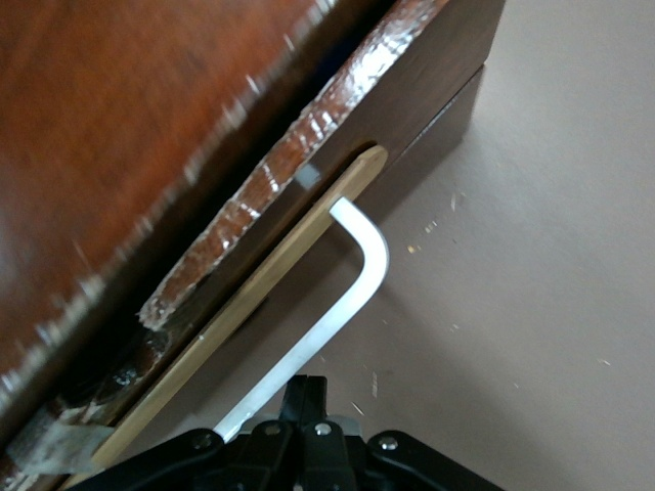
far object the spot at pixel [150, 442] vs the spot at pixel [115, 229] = spot at pixel [150, 442]
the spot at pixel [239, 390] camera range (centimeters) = 31.8
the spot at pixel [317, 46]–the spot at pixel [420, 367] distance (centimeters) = 24.5
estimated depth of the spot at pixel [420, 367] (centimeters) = 28.2
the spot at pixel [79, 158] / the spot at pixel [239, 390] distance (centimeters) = 26.1
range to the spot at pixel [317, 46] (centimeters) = 8.5
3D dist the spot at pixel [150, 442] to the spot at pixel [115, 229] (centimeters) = 31.6
